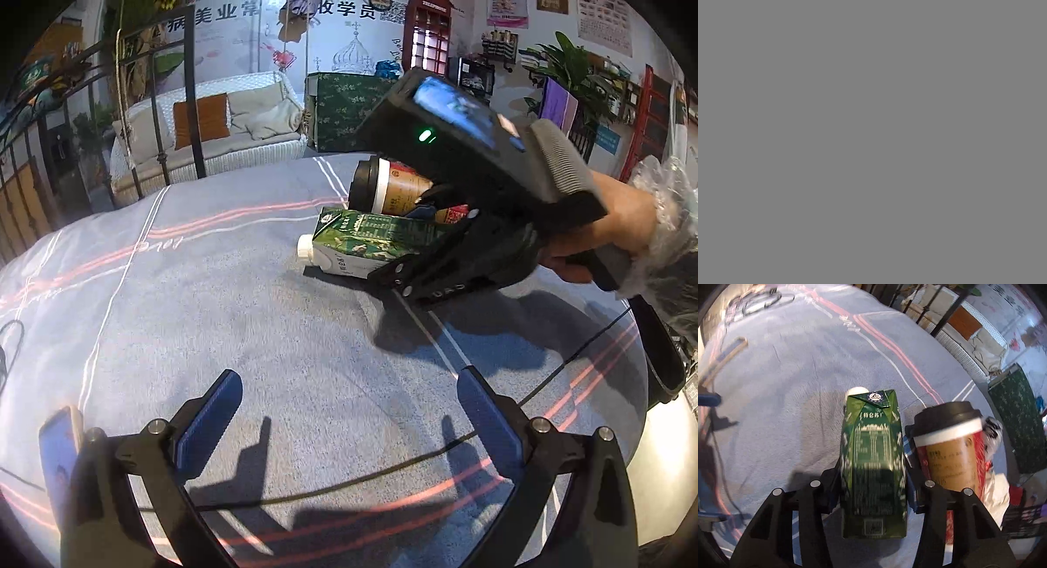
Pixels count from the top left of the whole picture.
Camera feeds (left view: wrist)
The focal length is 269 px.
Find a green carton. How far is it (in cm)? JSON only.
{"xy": [371, 245], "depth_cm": 20.5}
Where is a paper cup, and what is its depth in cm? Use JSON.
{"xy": [392, 188], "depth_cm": 24.9}
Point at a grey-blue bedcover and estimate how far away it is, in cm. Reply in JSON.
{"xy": [261, 314], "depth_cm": 20.4}
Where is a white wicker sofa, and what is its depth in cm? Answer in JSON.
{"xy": [246, 155], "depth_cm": 111.4}
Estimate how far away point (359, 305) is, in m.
0.217
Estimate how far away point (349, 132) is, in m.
2.008
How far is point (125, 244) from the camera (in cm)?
27.4
